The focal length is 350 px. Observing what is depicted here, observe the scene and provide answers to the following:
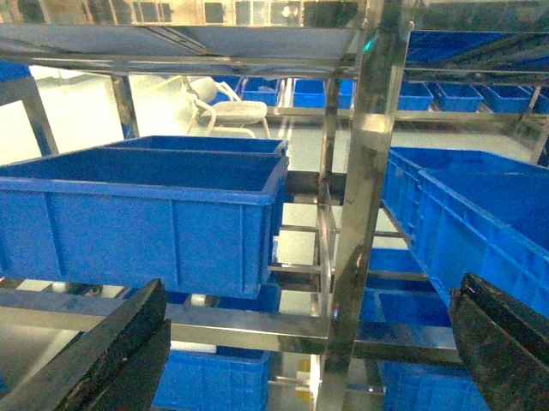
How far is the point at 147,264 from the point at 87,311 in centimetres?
10.7

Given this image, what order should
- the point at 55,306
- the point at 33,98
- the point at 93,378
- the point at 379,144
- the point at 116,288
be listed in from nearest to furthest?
the point at 93,378
the point at 379,144
the point at 55,306
the point at 116,288
the point at 33,98

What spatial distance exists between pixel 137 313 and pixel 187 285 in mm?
471

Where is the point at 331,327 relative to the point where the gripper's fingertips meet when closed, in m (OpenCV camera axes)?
(0.056, 0.129, 0.357)

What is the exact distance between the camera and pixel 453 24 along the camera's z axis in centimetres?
28.8

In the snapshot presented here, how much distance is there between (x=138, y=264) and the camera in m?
0.525

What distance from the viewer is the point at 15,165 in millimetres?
635

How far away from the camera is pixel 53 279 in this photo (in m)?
0.550

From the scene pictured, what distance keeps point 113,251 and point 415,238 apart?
527 millimetres

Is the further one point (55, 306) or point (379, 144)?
point (55, 306)

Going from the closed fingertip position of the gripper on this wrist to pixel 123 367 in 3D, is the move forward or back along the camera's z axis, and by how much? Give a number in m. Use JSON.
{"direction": "back", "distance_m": 0.023}

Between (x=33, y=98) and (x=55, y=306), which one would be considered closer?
(x=55, y=306)

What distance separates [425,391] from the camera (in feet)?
2.323

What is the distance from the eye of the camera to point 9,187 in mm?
489

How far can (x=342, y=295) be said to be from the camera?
429mm

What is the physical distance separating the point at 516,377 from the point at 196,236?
1.494 ft

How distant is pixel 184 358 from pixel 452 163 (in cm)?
96.1

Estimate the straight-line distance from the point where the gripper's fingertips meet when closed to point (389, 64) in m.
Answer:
0.265

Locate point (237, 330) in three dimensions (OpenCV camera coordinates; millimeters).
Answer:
(-63, 163, 482)

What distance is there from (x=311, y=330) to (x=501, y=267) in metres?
0.251

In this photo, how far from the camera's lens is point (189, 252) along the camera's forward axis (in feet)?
1.672

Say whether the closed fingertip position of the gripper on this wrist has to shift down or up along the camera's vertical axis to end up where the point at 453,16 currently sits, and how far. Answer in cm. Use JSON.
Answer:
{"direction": "up", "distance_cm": 18.6}

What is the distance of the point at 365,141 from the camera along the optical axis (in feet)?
1.104

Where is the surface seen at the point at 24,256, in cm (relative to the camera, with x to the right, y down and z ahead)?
(-40.4, 6.8, 54.0)

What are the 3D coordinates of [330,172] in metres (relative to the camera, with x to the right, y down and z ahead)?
(0.158, -0.135, 1.147)

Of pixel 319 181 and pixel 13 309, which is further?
pixel 319 181

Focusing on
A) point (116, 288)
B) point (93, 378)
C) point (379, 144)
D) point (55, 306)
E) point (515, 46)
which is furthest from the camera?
point (116, 288)
